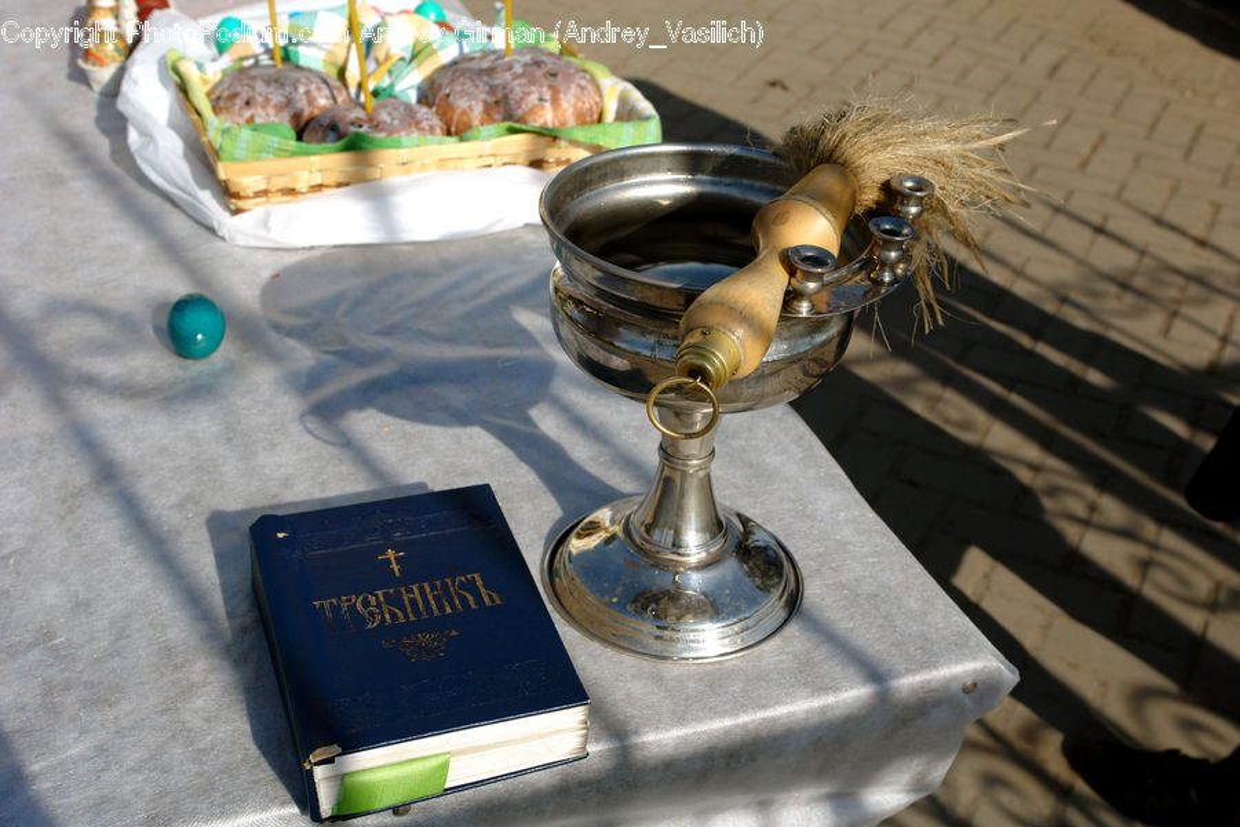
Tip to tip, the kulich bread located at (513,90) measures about 15.2 centimetres.
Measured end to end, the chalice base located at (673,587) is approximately 14.6 centimetres.
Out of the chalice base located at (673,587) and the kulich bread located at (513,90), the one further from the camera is the kulich bread.
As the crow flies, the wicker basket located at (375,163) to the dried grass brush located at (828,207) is 58.7 centimetres.
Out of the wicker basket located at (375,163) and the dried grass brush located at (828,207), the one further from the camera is the wicker basket.
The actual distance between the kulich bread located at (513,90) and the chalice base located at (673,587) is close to 63.5 centimetres.
